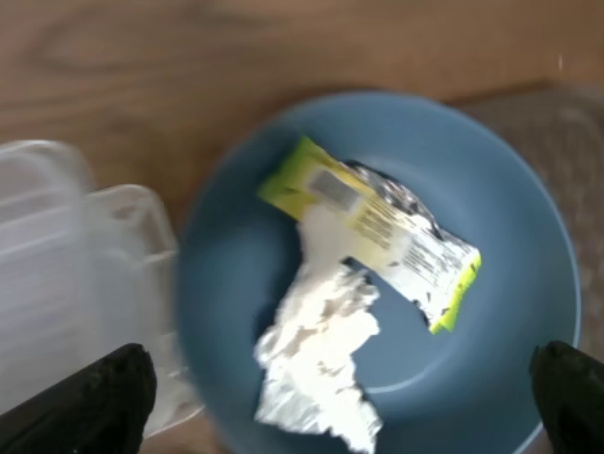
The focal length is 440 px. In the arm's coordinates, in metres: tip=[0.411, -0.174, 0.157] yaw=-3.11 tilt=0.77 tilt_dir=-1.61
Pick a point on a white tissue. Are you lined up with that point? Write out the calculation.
White tissue: pixel (312, 401)
Where the gripper would land if lowered vertically: (320, 359)
Gap right in the picture ≈ -0.004 m
Gap up in the picture ≈ -0.021 m
Picture right, in the arm's axes = (cos(yaw), sin(yaw)) = (cos(-3.11), sin(-3.11)) = (-1.000, -0.032)
Picture up, in the arm's axes = (-sin(yaw), cos(yaw)) = (0.032, -1.000)
Move = gap right × picture right + gap up × picture up = -0.004 × (-1.000, -0.032) + (-0.021) × (0.032, -1.000) = (0.003, 0.021) m
New position = tip + move = (0.411, -0.174) + (0.003, 0.021) = (0.414, -0.153) m
Distance to move = √(0.003² + 0.021²) = 0.021 m
Lined up (within 0.02 m)? 0.021 ≥ 0.02, so no
